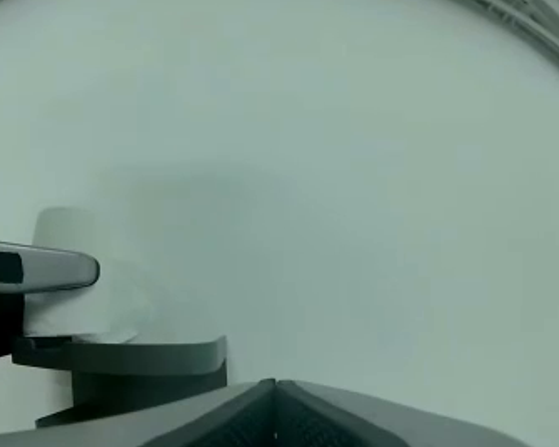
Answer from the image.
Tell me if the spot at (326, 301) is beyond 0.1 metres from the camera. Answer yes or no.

Yes.

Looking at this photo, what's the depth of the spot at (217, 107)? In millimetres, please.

It's roughly 346 millimetres from the lens.

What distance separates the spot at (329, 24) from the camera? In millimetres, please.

470 millimetres, roughly.

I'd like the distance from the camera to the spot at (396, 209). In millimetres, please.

The depth is 322 millimetres.

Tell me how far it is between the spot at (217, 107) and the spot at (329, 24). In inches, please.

It comes to 13.7 inches.

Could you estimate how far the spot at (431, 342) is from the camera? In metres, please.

Its depth is about 0.259 metres.

